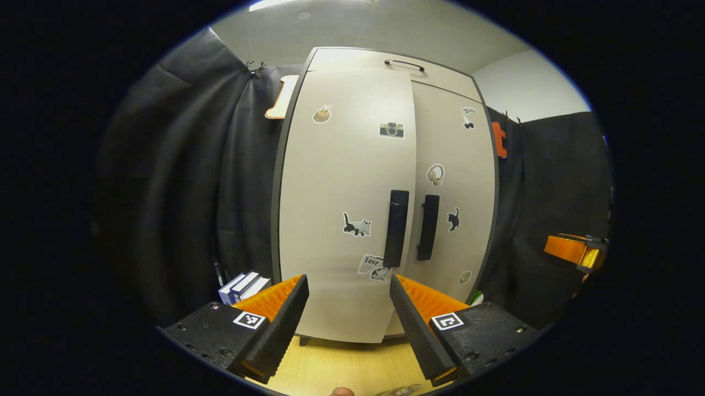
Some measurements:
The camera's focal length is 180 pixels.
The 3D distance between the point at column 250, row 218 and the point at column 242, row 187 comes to 3.0 inches.
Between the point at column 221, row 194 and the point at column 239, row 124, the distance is 7.5 inches.
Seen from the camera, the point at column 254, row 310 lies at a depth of 2.8 inches.
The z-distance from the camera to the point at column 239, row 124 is 12.3 inches.
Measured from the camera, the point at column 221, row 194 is 11.6 inches away.
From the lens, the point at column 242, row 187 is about 12.7 inches away.
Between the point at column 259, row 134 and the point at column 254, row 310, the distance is 15.2 inches.
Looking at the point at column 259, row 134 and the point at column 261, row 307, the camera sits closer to the point at column 261, row 307.
